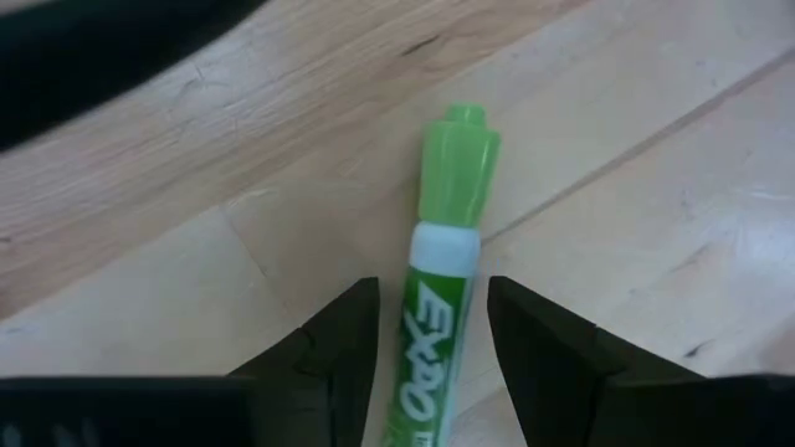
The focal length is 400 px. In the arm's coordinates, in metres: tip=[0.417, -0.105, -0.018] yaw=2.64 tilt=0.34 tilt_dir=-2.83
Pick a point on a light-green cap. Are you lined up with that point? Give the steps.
Light-green cap: pixel (454, 186)
Going straight down, the gripper lands at: (437, 297)
Error right in the image ≈ -0.002 m
Error up in the image ≈ 0.030 m
Image right, in the arm's axes = (cos(yaw), sin(yaw)) = (cos(2.64), sin(2.64)) = (-0.877, 0.481)
Image up, in the arm's axes = (-sin(yaw), cos(yaw)) = (-0.481, -0.877)
Move = error right × image right + error up × image up = -0.002 × (-0.877, 0.481) + 0.030 × (-0.481, -0.877) = (-0.013, -0.027) m
Goal = tip + move = (0.417, -0.105) + (-0.013, -0.027) = (0.404, -0.132) m
Distance to move = √((-0.013)² + (-0.027)²) = 0.030 m
Lined up (within 0.02 m)? 0.030 ≥ 0.02, so no
